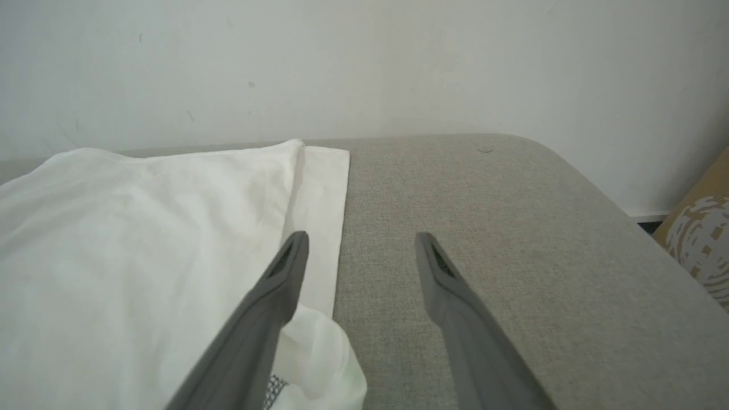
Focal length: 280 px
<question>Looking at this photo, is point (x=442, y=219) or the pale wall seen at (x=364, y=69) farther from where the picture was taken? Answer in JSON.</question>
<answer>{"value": "pale wall seen at (x=364, y=69)"}</answer>
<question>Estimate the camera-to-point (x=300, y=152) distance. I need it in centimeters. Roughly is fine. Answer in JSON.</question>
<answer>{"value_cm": 31}</answer>
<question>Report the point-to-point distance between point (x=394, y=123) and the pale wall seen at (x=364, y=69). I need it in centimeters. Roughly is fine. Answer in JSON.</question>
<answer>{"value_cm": 11}</answer>
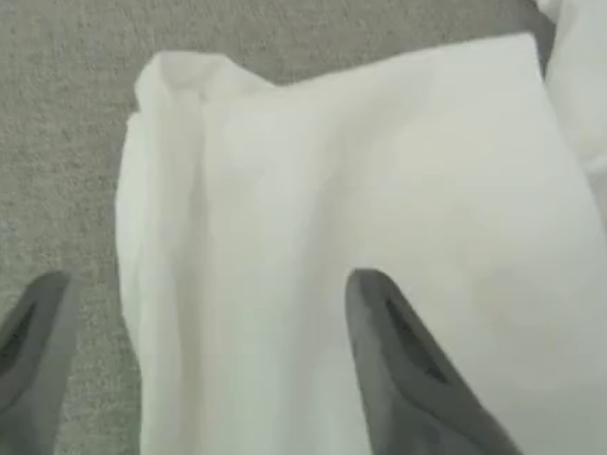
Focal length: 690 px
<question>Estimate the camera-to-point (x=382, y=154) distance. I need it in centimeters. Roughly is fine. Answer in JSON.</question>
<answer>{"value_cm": 15}</answer>
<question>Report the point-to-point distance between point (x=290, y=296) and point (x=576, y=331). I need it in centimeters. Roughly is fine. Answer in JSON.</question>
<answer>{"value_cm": 6}</answer>
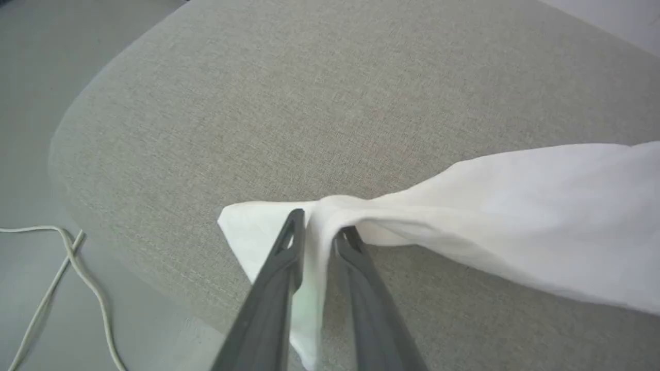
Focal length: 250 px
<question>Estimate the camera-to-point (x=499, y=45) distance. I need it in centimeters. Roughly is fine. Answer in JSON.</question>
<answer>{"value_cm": 22}</answer>
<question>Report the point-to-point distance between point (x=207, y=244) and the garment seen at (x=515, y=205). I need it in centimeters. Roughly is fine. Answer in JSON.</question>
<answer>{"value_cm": 19}</answer>
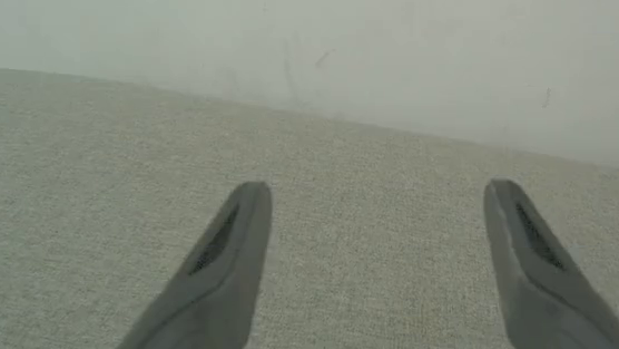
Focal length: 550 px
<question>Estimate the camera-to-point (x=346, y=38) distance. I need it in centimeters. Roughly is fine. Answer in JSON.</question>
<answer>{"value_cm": 53}</answer>
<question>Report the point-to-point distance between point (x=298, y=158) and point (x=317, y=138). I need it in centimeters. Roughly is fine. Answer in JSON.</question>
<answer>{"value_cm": 3}</answer>
